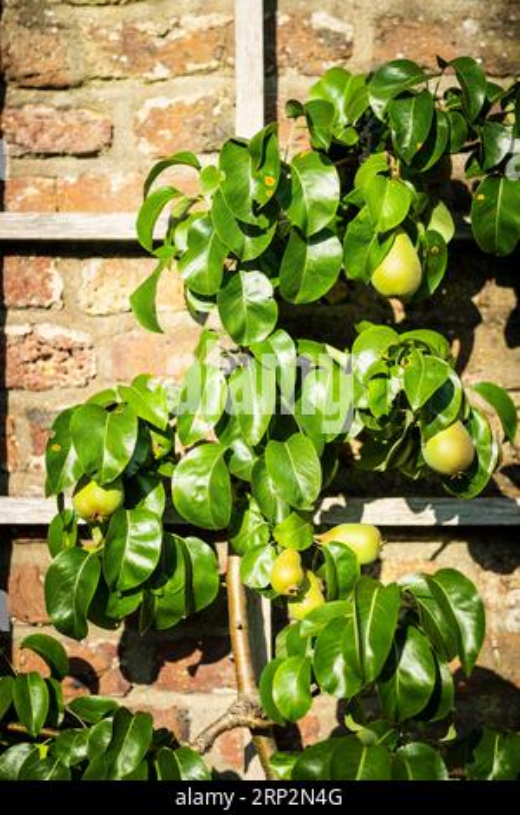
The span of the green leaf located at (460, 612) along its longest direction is 0.09 m.
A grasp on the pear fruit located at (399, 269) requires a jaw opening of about 0.04 m.
